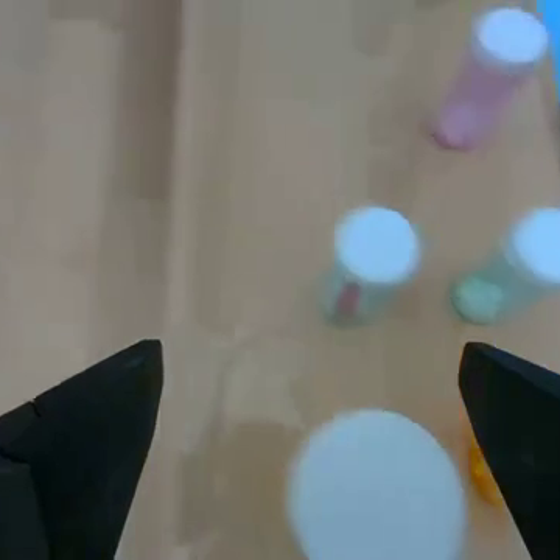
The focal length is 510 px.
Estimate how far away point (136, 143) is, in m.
0.294
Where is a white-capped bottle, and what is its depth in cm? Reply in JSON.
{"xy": [375, 266], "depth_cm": 15.8}
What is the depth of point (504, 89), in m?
0.204
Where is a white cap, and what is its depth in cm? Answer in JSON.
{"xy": [375, 232], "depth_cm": 16.2}
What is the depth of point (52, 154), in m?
0.290
